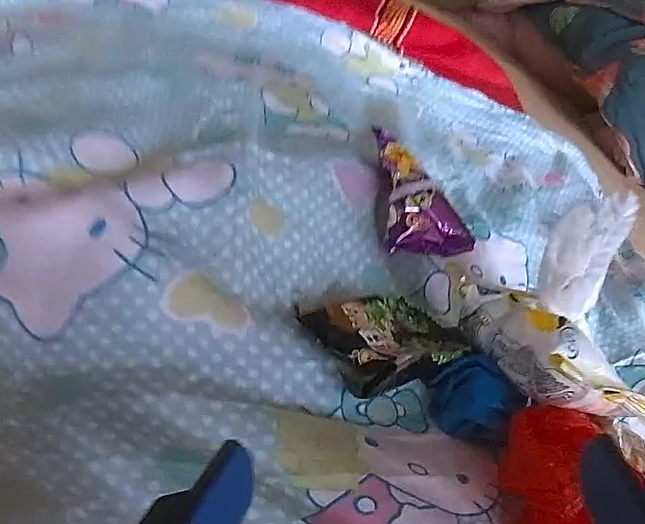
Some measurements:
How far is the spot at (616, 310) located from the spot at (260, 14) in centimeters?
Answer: 38.1 cm
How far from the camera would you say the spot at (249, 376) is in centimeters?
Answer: 17.7 cm
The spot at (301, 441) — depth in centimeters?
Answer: 16.6 cm
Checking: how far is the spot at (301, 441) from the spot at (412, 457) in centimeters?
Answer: 4.7 cm
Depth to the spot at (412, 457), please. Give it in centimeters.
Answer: 18.1 cm
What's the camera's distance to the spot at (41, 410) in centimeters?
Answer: 13.6 cm
